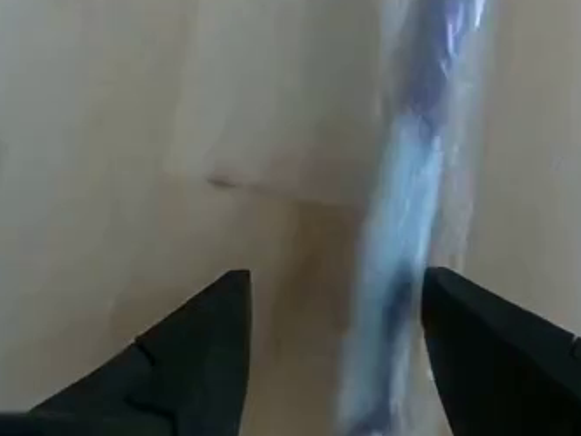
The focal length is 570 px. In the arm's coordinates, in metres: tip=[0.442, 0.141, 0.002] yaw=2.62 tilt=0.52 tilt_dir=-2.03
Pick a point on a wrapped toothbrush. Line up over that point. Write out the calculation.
Wrapped toothbrush: pixel (412, 224)
Where the gripper would land: (348, 297)
Error right in the picture ≈ 0.013 m
Error up in the picture ≈ 0.015 m
Picture right, in the arm's axes = (cos(yaw), sin(yaw)) = (cos(2.62), sin(2.62)) = (-0.867, 0.498)
Picture up, in the arm's axes = (-sin(yaw), cos(yaw)) = (-0.498, -0.867)
Move = error right × picture right + error up × picture up = 0.013 × (-0.867, 0.498) + 0.015 × (-0.498, -0.867) = (-0.019, -0.007) m
Goal = tip + move = (0.442, 0.141) + (-0.019, -0.007) = (0.423, 0.134) m
Length of the move = √((-0.019)² + (-0.007)²) = 0.02025 m
Already lined up (within 0.02 m)? 0.02025 ≥ 0.02, so no
